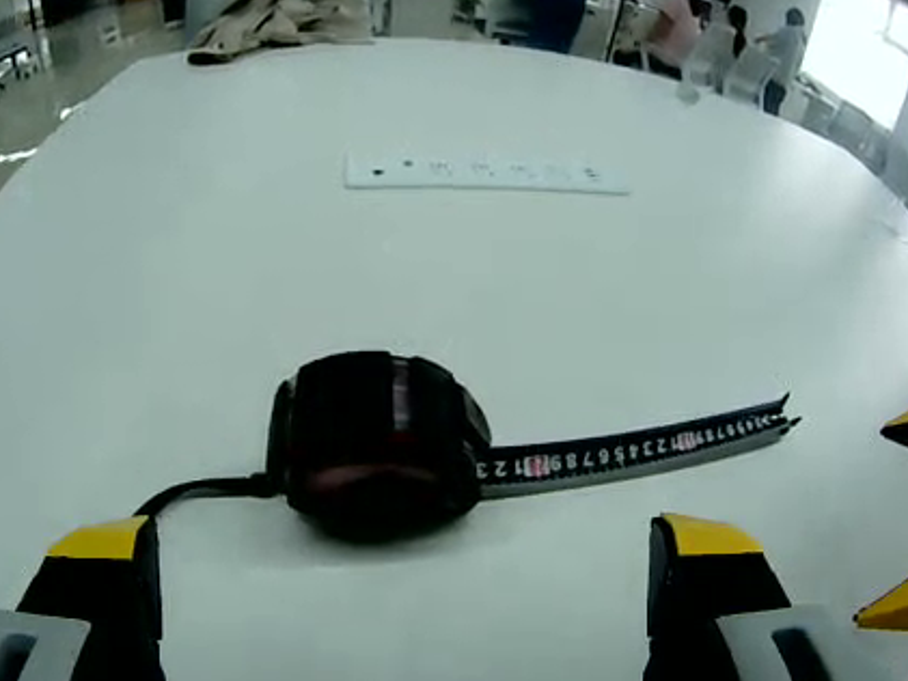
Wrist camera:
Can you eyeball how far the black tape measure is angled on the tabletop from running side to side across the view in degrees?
Approx. 7°
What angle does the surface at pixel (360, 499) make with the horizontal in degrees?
Approx. 86°
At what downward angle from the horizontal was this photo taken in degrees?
Approx. 49°
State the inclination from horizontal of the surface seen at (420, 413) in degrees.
Approx. 24°
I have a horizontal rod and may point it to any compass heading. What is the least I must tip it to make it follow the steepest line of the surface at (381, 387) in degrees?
Approx. 4°
